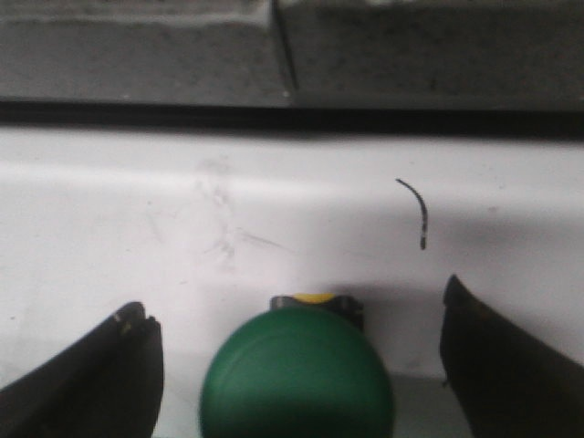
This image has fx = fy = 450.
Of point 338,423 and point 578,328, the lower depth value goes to point 338,423.
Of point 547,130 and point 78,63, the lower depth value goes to point 78,63.
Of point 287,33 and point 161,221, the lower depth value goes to point 287,33.
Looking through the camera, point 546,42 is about 9.2 cm away.
